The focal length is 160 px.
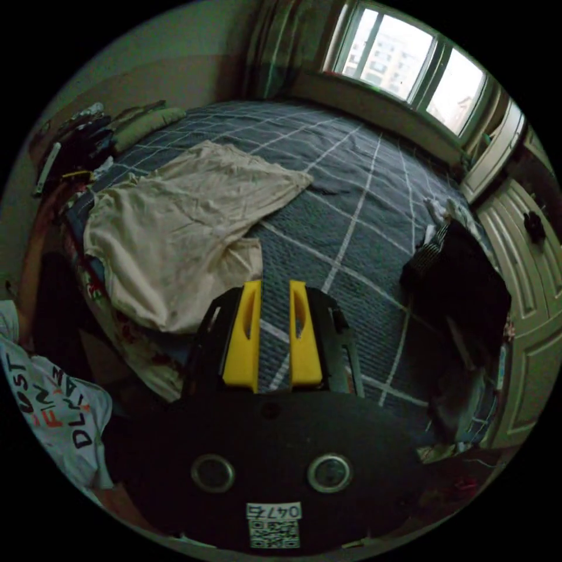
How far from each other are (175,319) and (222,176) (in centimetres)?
38.2

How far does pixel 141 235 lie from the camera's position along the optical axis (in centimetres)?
26.9

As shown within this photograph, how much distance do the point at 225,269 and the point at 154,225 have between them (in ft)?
0.69

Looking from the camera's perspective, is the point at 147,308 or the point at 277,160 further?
the point at 277,160

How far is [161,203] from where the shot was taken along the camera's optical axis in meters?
0.31

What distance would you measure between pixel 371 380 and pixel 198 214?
19.01 inches

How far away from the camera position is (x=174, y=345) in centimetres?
21.8

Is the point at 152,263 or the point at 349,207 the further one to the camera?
the point at 349,207

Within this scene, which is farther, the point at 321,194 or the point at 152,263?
the point at 321,194

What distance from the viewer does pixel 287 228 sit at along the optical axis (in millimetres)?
349

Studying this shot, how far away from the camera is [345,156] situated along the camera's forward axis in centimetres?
57.5

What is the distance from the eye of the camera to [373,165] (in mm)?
587

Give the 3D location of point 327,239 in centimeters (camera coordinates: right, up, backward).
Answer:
(10.0, 10.2, -35.2)

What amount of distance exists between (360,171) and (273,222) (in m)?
0.49

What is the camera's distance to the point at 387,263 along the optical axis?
35.4 centimetres

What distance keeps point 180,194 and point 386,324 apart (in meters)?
0.56

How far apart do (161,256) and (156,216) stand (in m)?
0.12

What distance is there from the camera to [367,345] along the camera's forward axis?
269 mm

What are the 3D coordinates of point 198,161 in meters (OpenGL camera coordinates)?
(-0.265, 0.385, -0.392)

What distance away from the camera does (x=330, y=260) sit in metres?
0.33

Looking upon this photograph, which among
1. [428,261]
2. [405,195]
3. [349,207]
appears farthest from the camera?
[405,195]

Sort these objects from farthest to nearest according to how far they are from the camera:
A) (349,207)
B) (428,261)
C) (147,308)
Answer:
(349,207), (428,261), (147,308)

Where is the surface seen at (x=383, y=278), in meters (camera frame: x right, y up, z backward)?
(0.227, 0.014, -0.334)
